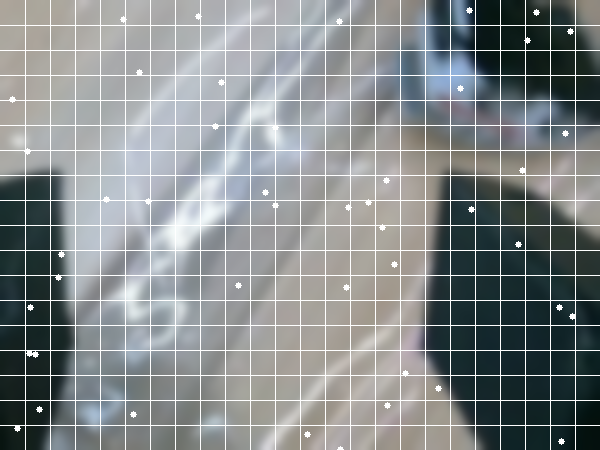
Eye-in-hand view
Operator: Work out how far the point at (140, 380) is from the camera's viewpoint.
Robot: I'd say 0.273 meters.
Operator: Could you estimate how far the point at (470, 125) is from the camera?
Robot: That's 0.267 meters.
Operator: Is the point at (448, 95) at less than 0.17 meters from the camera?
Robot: No
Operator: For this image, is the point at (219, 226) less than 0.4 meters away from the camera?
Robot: Yes
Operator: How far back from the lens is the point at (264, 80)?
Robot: 0.297 meters.
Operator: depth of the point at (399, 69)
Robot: 0.278 meters from the camera.
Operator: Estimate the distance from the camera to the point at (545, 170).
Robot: 0.283 meters or so.
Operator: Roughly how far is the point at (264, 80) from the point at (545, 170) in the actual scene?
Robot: It's about 0.101 meters.
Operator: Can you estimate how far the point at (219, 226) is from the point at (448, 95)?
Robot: Somewhere around 0.088 meters.
